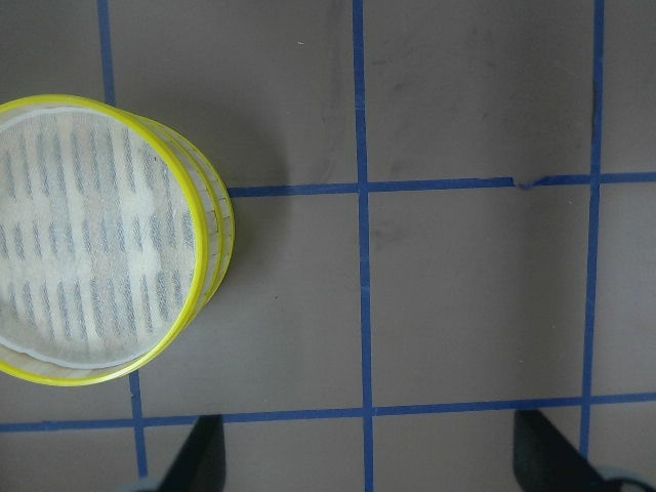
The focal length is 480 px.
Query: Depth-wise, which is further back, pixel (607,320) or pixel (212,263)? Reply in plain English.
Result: It would be pixel (607,320).
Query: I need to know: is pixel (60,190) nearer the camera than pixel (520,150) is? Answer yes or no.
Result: yes
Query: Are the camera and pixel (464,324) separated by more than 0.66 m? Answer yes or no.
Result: no
